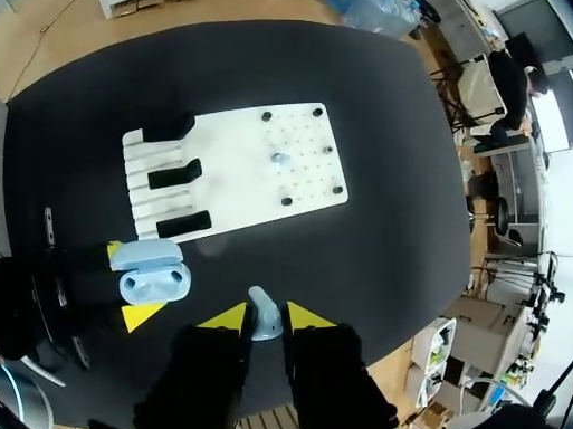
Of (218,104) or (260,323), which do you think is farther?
(218,104)

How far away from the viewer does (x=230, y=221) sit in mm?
291

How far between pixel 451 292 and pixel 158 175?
25.21 inches

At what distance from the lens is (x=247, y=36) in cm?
30.5

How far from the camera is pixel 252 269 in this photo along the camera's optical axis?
1.002 ft

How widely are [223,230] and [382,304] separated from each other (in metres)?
0.30

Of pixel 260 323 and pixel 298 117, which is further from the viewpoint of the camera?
pixel 298 117

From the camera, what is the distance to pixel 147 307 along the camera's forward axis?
0.13m

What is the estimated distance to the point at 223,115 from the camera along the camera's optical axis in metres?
0.29

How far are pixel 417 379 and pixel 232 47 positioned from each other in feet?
6.35

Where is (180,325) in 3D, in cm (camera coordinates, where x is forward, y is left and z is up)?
(27.0, 14.2, -15.0)

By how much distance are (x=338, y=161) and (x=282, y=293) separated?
209 mm

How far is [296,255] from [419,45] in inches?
96.65

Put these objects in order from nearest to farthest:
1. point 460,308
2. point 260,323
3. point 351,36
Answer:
point 260,323
point 351,36
point 460,308

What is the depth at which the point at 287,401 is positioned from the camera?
1.039ft

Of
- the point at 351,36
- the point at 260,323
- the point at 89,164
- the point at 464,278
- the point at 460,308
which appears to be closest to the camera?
the point at 260,323

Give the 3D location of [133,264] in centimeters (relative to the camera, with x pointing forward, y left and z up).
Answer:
(12.1, 9.3, -3.0)

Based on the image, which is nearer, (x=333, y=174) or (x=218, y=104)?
(x=218, y=104)

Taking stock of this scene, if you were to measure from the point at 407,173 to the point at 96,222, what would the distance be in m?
0.51

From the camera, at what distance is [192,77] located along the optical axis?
0.28 metres

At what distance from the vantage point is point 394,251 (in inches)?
15.10

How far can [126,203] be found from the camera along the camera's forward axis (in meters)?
0.25

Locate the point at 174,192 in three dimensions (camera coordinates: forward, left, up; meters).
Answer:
(0.268, 0.137, 0.028)
